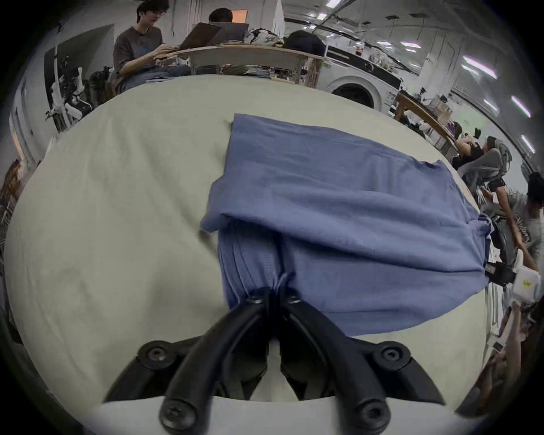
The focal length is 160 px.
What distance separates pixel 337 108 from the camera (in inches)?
15.33

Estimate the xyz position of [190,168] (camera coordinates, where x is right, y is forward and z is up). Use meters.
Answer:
(-0.083, 0.146, 0.050)

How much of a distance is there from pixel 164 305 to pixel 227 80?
0.722 m

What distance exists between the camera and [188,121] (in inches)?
8.06

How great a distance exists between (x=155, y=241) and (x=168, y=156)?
107mm

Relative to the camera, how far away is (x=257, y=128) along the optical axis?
19.1cm

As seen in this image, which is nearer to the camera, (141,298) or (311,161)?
(141,298)

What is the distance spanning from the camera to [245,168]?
0.534 ft

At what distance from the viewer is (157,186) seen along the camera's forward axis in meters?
0.128

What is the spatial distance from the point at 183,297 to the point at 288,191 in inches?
5.05

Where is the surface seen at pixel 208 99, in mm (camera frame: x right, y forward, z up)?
(-143, 278, 263)

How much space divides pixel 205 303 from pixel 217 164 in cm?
12.9

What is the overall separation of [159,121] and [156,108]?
0.107 metres

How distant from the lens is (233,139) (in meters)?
0.177

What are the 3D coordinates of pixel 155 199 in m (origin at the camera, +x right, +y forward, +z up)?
(-0.105, 0.120, 0.017)

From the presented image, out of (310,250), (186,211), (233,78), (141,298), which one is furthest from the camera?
(233,78)

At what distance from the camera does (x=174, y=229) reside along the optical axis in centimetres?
11.0

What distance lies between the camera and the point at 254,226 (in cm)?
14.6

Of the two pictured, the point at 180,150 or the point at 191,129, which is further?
the point at 191,129

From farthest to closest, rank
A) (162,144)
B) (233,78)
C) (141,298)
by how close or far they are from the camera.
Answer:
(233,78) > (162,144) > (141,298)

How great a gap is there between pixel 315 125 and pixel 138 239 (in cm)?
30.4

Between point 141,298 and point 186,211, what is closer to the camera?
point 141,298

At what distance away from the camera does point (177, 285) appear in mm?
90
